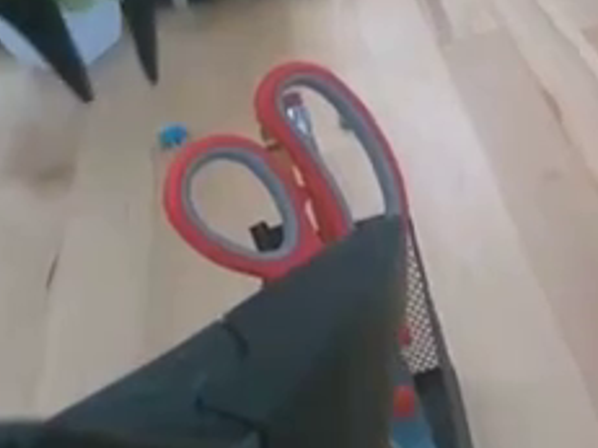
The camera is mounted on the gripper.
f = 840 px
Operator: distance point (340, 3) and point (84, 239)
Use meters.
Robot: Around 0.247 m, point to point.
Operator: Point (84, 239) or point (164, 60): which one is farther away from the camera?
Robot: point (164, 60)
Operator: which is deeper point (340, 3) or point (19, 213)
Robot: Point (340, 3), by depth.
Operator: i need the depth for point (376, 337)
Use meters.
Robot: Around 0.090 m.
